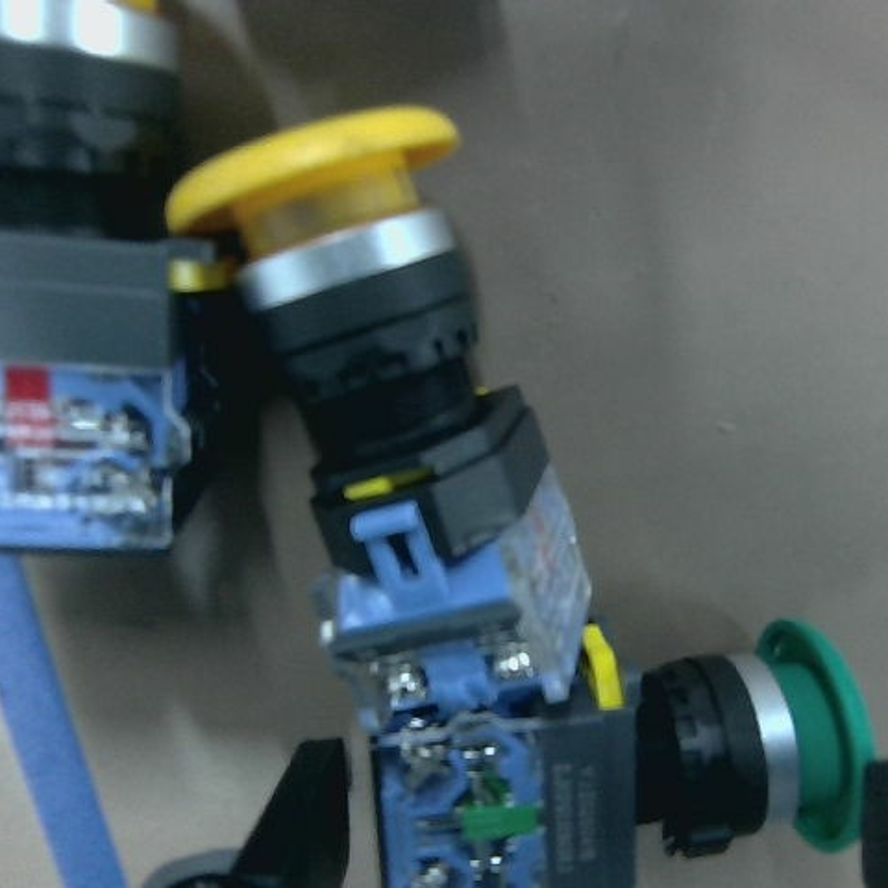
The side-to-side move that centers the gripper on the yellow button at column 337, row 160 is 0.035 m to the left.
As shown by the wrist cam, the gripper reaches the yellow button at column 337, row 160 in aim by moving up.
